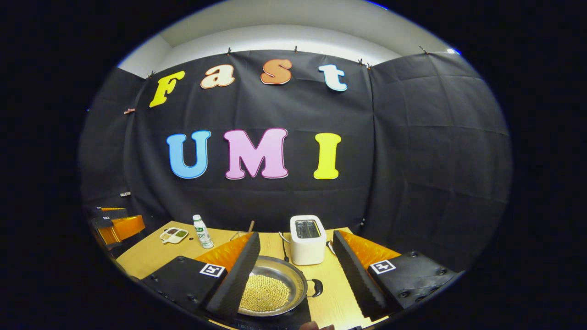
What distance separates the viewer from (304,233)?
0.492 metres

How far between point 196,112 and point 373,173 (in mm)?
1299

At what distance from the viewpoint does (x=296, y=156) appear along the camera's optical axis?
0.886 metres

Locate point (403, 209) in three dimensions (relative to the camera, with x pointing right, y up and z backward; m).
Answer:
(0.705, -0.296, -0.724)

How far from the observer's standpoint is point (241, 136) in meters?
0.823

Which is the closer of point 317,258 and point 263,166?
point 317,258

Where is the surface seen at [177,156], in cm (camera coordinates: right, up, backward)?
(-72.9, 8.2, -70.9)

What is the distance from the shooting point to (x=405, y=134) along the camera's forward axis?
746 millimetres

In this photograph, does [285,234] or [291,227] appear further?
[285,234]

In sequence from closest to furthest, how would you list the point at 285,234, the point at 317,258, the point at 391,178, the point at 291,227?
the point at 317,258
the point at 291,227
the point at 285,234
the point at 391,178

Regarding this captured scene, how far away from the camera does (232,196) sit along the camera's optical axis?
2.765 feet

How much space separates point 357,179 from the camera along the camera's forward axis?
96.6cm

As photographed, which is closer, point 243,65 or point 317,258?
point 317,258

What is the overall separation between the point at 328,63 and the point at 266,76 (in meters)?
0.553

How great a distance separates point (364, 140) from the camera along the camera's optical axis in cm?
95.3

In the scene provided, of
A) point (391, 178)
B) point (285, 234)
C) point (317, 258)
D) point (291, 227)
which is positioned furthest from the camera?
point (391, 178)

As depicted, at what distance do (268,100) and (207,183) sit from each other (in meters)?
0.698

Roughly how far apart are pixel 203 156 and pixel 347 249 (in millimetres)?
913

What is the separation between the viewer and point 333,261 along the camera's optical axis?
479mm

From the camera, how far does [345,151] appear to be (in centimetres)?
93.4

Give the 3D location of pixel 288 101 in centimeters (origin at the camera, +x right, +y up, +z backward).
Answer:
(-3.7, 48.7, -85.9)

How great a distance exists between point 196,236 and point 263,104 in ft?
3.233

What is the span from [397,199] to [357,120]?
0.673 m
